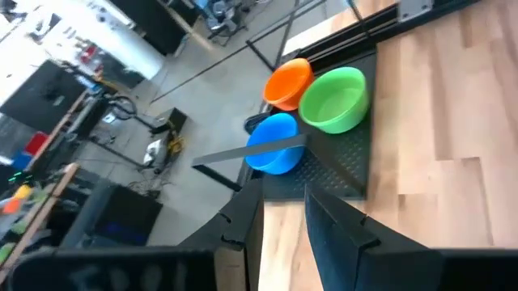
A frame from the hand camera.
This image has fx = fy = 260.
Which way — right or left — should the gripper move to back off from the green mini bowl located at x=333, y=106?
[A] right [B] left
B

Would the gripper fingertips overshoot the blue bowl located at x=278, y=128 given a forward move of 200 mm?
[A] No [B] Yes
A

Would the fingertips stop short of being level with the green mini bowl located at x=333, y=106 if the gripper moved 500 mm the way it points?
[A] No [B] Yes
A

